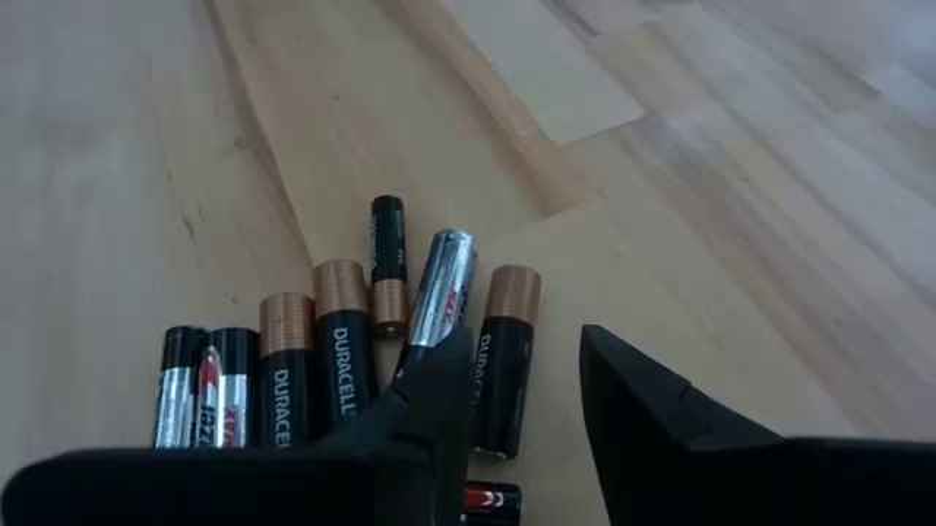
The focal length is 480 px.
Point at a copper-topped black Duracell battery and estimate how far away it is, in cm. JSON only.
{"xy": [342, 316], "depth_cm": 12.1}
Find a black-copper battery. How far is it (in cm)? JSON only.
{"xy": [505, 344], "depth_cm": 12.0}
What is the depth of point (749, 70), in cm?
19.7
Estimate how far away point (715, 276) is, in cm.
14.4
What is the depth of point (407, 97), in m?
0.182
